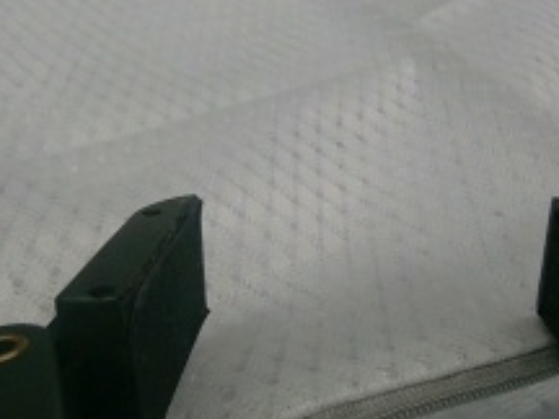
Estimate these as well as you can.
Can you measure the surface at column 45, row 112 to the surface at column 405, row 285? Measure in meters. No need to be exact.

Roughly 0.11 meters in a straight line.

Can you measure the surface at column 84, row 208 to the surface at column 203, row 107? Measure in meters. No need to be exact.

Roughly 0.05 meters in a straight line.

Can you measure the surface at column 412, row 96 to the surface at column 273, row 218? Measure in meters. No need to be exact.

Roughly 0.07 meters in a straight line.

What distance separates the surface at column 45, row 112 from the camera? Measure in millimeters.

It's roughly 162 millimeters from the lens.

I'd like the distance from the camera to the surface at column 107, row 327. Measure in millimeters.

Depth: 67 millimeters.

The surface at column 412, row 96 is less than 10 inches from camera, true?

yes

